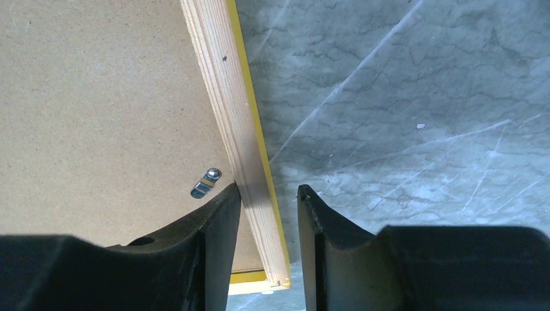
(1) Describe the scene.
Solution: A flat brown board edged with pale wooden rails, which looks like the back of a frame, lies on a grey marbled surface. A small shiny metal piece sits on the board near the long rail. Two black gripper fingers reach in from the bottom of the view.
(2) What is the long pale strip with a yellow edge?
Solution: It is a wooden rail along the side of what looks like a frame.
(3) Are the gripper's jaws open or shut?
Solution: The gripper's jaws are open, with a gap between them.
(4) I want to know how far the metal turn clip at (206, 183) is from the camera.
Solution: About 15.6 cm.
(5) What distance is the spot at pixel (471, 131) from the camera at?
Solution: About 14.8 cm.
